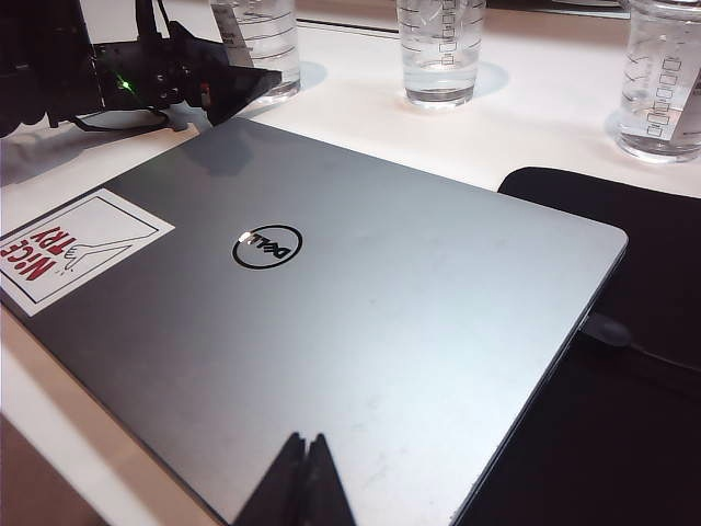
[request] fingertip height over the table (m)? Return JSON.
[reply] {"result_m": 0.102}
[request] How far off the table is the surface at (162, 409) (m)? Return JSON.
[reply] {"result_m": 0.019}
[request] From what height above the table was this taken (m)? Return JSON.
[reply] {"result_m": 0.191}
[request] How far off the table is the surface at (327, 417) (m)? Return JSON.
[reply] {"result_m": 0.020}
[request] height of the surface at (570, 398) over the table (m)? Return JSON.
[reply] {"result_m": 0.000}
